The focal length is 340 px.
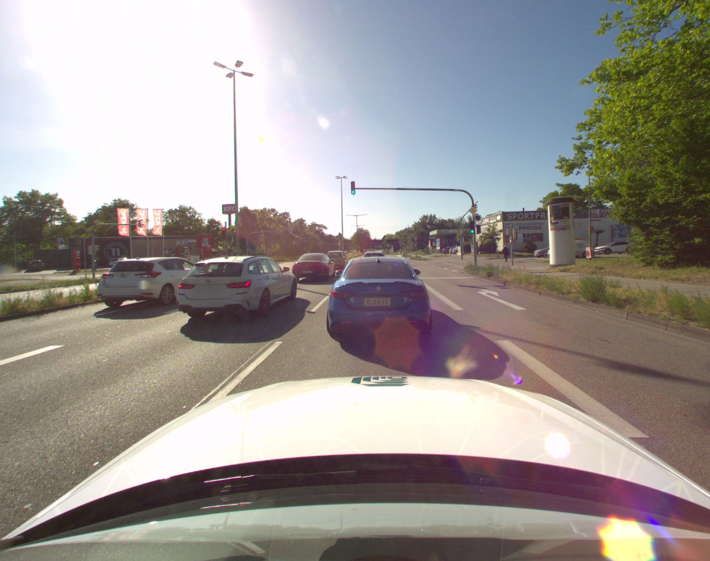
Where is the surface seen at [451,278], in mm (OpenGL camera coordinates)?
(5091, 124, -17725)

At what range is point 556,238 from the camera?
63.2 feet

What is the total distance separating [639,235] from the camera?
13.1 m

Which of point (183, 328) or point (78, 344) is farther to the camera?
point (183, 328)

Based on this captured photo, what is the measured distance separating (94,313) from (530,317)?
11.1 m

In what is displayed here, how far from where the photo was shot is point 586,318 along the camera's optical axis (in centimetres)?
739

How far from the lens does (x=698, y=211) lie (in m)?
10.6

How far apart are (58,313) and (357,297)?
9.22m

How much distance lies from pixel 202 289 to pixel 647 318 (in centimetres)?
920

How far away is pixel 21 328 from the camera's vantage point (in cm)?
791

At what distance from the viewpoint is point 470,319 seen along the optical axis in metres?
7.34

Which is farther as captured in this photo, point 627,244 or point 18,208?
point 18,208

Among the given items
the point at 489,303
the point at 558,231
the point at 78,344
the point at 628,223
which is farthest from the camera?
the point at 558,231

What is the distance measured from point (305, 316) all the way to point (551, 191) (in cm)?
8354

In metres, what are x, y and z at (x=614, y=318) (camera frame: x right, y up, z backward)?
(5.68, -0.81, -7.23)

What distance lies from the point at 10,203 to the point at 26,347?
101m

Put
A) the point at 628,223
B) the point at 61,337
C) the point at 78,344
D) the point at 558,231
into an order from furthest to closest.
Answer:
the point at 558,231, the point at 628,223, the point at 61,337, the point at 78,344

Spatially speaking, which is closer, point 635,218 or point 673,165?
point 673,165

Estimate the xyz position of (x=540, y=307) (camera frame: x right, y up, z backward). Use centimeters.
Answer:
(494, -68, -888)

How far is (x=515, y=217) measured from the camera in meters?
50.2

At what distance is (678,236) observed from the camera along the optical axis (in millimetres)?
11393

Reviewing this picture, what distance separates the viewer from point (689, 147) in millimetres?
10476

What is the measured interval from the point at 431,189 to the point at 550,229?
7.57m
